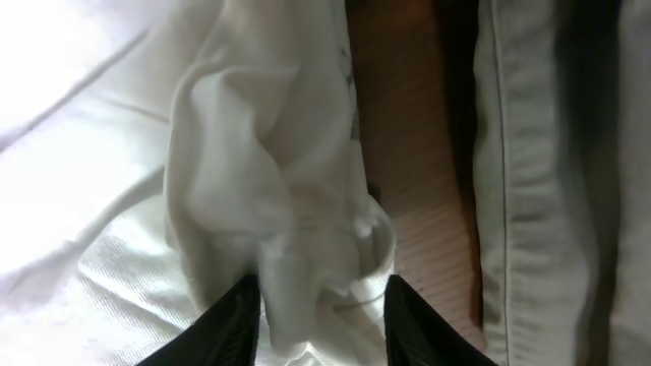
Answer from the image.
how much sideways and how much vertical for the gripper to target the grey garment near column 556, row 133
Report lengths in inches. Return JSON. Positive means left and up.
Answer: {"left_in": -2.3, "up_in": 1.9}
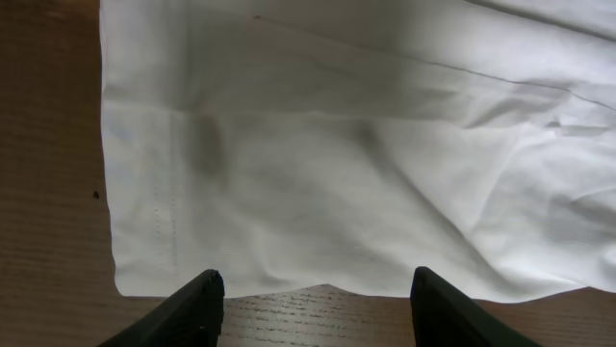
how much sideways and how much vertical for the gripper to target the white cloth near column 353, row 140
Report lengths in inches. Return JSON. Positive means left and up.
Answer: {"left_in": -0.8, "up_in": 1.0}
